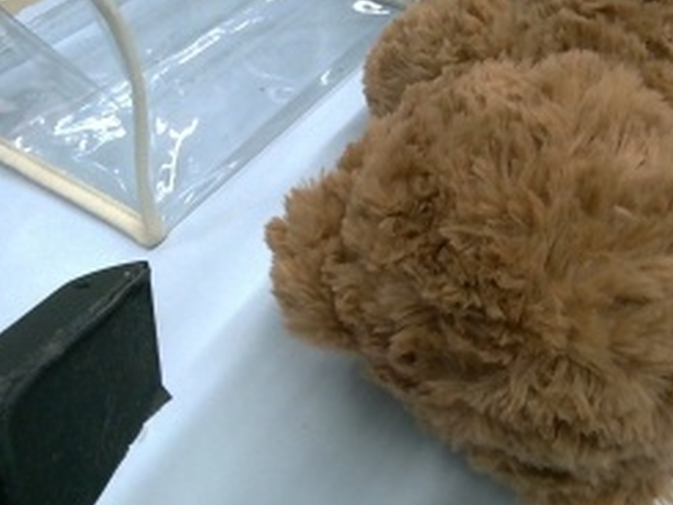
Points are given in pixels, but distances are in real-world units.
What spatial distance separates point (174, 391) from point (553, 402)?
0.501 ft

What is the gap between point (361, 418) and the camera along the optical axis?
0.734ft

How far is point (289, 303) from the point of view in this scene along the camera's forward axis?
186mm

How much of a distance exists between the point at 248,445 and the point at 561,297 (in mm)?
137

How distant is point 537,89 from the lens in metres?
0.14

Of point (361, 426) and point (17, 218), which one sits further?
point (17, 218)

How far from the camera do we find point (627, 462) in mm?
150

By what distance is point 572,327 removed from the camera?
0.13 metres

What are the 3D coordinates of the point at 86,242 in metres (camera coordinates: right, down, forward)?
(-0.115, -0.005, 0.282)

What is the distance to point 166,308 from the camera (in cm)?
25.8

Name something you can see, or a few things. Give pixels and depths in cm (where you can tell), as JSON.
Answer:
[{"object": "bag", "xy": [146, 53]}, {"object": "bear", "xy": [556, 234], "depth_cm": 13.0}]

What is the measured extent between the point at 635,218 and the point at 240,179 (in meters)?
0.21

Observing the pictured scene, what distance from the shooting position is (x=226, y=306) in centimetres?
25.7

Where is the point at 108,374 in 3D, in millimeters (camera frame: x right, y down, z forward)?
(-30, 16, 80)

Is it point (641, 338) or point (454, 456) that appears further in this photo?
point (454, 456)

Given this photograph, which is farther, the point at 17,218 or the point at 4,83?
the point at 4,83

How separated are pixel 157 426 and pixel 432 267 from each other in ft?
0.45

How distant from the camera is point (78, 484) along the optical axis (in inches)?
2.94
